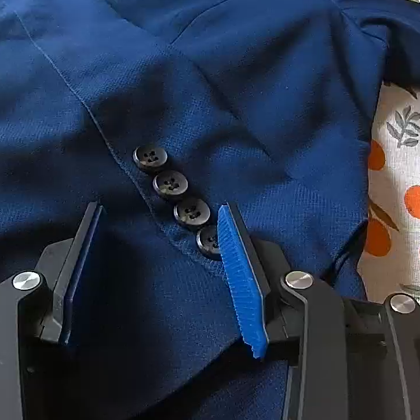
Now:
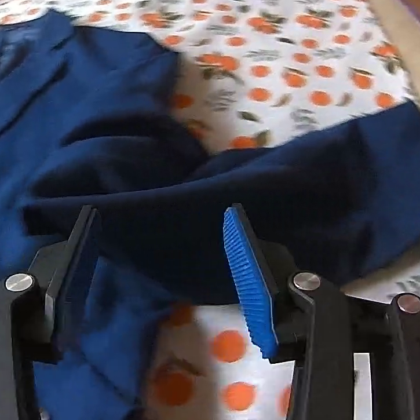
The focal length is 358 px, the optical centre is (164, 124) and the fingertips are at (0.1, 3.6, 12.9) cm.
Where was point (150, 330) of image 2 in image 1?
[363, 154]
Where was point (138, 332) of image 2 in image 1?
[351, 149]
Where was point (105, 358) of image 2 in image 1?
[319, 174]
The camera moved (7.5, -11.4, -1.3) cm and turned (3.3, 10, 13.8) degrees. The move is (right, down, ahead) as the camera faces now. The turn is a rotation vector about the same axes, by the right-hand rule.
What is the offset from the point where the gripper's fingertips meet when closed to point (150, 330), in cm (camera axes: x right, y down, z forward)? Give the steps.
In image 1: (363, 154)
Lens distortion: too large to triangulate
Estimated depth ≈ 17.6 cm
Right of the camera ≈ -0.8 cm
Down from the camera ≈ 11.5 cm
From the fingertips = (right, down, depth) - fingertips = (-0.8, 11.5, 17.6) - (0.1, 3.6, 12.9) = (-0.9, 7.9, 4.7) cm
Is that point where the fingertips would close? no
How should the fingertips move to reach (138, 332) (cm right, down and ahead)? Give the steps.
In image 1: (351, 149)
Lens distortion: too large to triangulate
Estimated depth ≈ 17.4 cm
Right of the camera ≈ -1.4 cm
Down from the camera ≈ 11.5 cm
From the fingertips = (right, down, depth) - fingertips = (-1.4, 11.5, 17.4) - (0.1, 3.6, 12.9) = (-1.5, 7.9, 4.5) cm
Is that point where the fingertips would close? no
